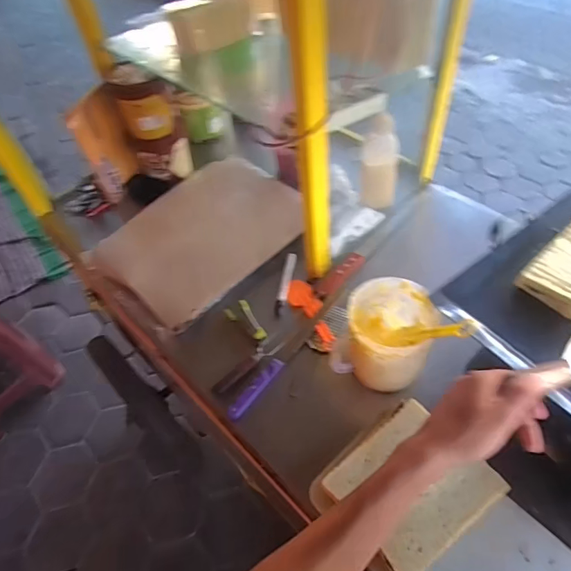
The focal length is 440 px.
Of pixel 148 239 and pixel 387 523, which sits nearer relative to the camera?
pixel 387 523

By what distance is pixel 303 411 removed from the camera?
2.310 ft

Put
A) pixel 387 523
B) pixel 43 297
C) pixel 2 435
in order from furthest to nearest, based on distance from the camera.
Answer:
pixel 43 297 → pixel 2 435 → pixel 387 523

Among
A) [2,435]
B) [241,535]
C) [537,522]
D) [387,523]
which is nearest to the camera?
[387,523]

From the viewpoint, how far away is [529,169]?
234.7 cm

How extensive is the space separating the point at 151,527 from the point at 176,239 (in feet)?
3.06

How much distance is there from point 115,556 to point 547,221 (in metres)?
1.41

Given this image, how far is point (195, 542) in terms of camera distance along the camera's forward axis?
1.30 m

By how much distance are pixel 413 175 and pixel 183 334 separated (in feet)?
1.92

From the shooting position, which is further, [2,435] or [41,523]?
[2,435]

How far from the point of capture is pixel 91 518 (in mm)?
1327

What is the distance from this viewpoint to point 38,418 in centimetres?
154.9

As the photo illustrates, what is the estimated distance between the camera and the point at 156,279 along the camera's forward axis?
34.03 inches

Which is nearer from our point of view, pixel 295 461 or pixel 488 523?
pixel 488 523

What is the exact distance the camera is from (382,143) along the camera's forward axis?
828mm

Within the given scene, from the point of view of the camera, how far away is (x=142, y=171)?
1.04m

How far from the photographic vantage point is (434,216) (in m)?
0.94

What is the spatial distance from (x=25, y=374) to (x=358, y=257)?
1352mm

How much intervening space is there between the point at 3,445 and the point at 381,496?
1.58 metres

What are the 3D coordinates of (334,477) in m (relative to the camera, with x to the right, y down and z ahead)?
(0.066, 0.259, 0.588)

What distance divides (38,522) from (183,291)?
1026mm

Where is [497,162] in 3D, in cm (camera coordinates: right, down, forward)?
(116.4, -67.7, 240.5)

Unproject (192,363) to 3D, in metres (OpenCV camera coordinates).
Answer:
(-0.170, 0.141, 0.796)
